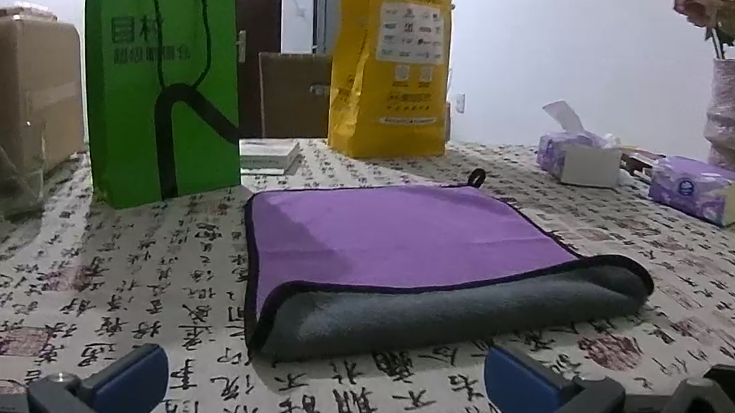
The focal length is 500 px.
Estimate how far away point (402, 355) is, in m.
0.282
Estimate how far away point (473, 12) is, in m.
1.970
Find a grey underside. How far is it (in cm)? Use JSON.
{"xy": [428, 313], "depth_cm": 29.3}
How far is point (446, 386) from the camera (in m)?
0.252
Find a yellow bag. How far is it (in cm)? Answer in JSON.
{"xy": [389, 63], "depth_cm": 73.7}
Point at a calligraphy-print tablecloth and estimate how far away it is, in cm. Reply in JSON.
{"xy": [64, 302], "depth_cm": 32.1}
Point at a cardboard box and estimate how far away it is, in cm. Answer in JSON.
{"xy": [24, 89], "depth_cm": 52.6}
